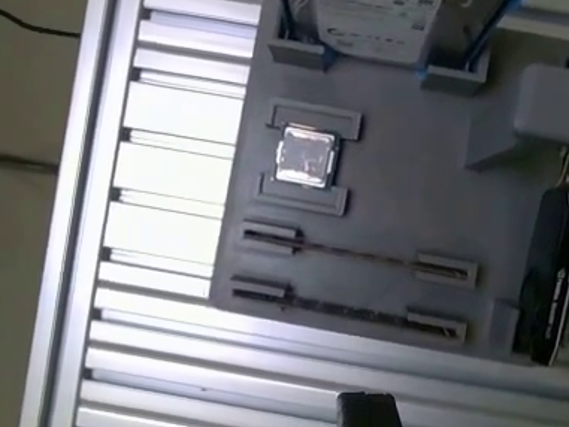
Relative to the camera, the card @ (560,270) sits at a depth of 287 millimetres.
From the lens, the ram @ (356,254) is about 366 millimetres away.
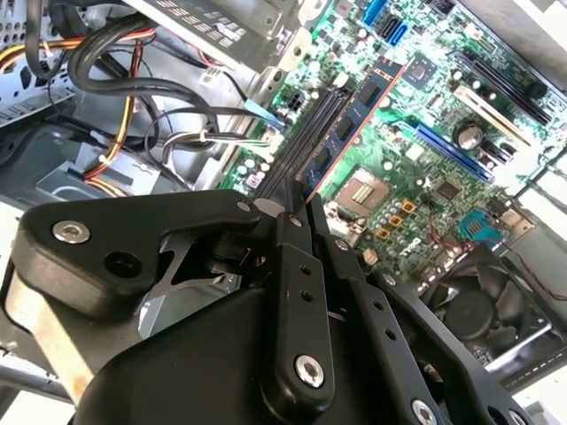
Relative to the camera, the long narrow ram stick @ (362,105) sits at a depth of 149 millimetres.
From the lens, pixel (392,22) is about 257 millimetres away.
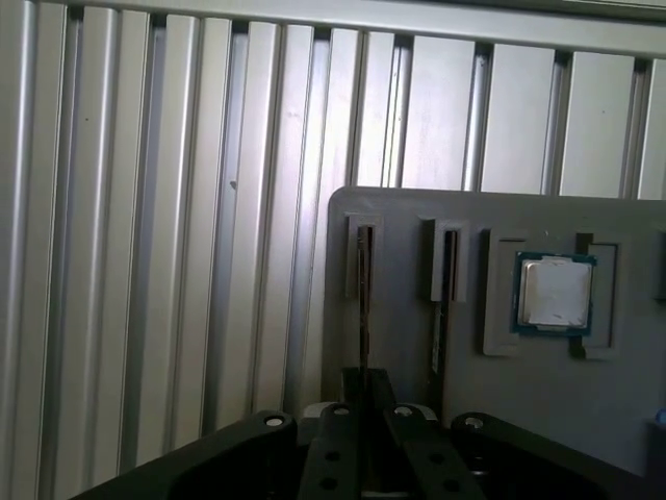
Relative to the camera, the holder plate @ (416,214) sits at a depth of 194 millimetres.
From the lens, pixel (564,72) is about 200 millimetres away.
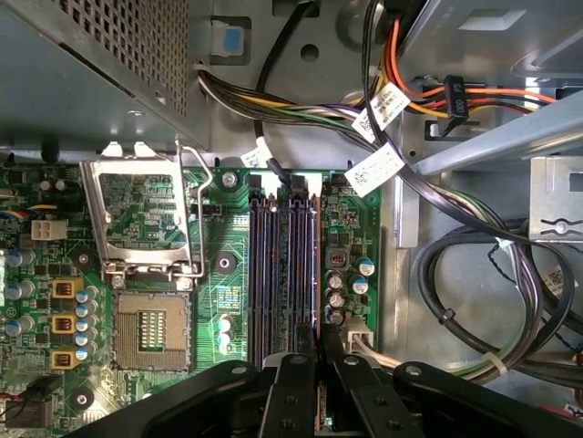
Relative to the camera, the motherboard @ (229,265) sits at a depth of 187 millimetres.
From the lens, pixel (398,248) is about 196 millimetres away.
